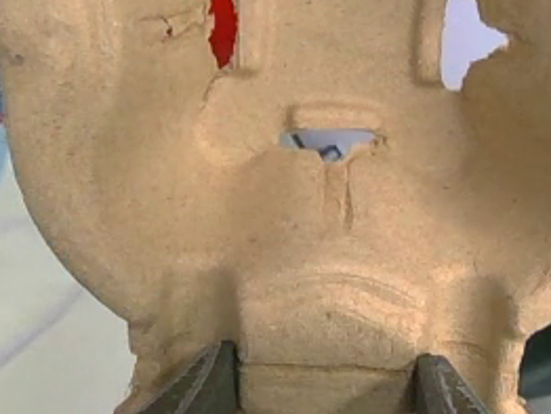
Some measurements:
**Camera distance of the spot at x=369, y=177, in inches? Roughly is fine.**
6 in

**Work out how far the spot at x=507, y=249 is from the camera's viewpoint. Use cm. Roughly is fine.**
14 cm

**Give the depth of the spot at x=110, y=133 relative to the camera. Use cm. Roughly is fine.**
14 cm

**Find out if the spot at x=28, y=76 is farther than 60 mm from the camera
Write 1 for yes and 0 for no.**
1

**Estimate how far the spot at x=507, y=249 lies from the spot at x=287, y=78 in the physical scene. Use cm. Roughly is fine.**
6 cm

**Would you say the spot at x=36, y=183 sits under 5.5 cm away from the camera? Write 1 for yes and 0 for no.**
0

